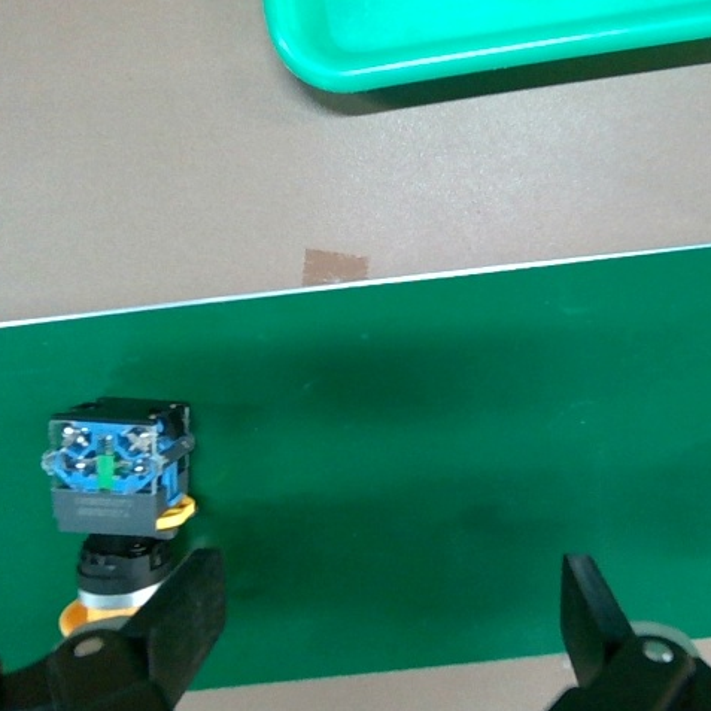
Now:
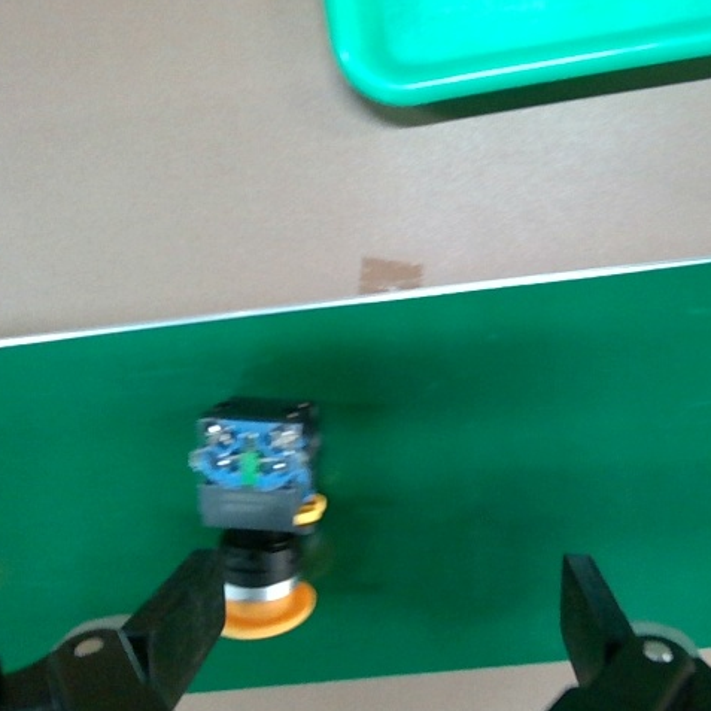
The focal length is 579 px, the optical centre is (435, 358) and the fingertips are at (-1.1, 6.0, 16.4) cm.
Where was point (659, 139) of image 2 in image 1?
[606, 131]
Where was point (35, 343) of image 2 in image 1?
out of view
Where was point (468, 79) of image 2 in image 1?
[410, 66]
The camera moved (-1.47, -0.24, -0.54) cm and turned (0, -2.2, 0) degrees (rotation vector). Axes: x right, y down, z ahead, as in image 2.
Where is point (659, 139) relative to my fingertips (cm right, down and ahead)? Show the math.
Same point in image 1: (606, 131)
Lens distortion: small
Corrected for the turn = (606, 131) rotated by (0, 2.2, 0) degrees = (630, 128)
Shift in x = 630 − 659 = -29 px
Pixels from centre = 630 − 435 = 195 px
Depth = (focal length × move right − pixels from centre × move ahead) / shift = (579 × (-1.47) − 195 × (-0.54)) / (-29) = (-851.13 − (-105.3)) / (-29) = -745.83 / (-29) = 25.7 cm
Right of the camera = (x − centre x) × depth / focal length = (659 − 435) × 25.7 / 579 = 9.9 cm
Down from the camera = (y − centre y) × depth / focal length = (139 − 358) × 25.7 / 579 = -9.7 cm
From the fingertips = (right, down, depth) − fingertips = (9.9, -9.7, 25.7) − (-1.1, 6.0, 16.4) = (11.0, -15.7, 9.3) cm
Between the fingers? no
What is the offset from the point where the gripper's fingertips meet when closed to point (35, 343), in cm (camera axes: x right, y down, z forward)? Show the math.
Same point in image 1: out of view, so can't triangulate
Depth by eye ≈ 20.6 cm
Right of the camera ≈ -14.5 cm
Down from the camera ≈ -0.5 cm
From the fingertips = (right, down, depth) − fingertips = (-14.5, -0.5, 20.6) − (-1.1, 6.0, 16.4) = (-13.4, -6.5, 4.2) cm
Between the fingers? no
